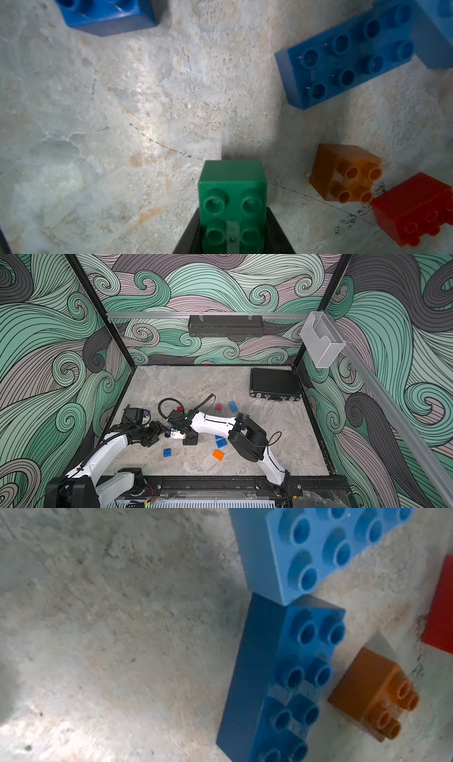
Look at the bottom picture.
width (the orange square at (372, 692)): 3.5 cm.
